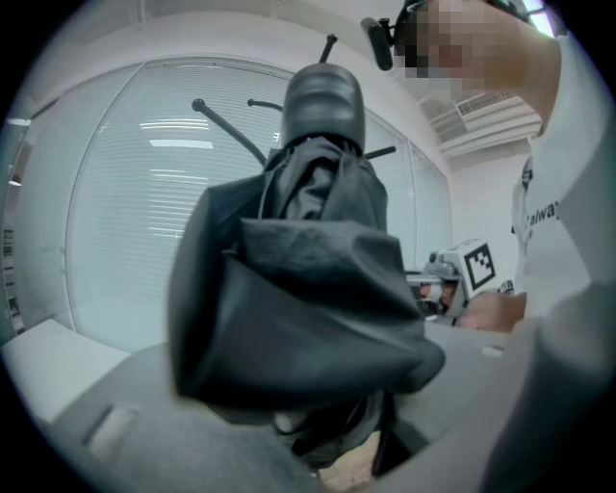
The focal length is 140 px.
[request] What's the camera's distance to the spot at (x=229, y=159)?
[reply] 21.4 inches.
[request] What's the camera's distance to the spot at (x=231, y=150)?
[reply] 21.4 inches.
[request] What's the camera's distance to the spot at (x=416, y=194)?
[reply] 48.3 inches.
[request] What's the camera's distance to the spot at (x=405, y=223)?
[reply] 43.8 inches.
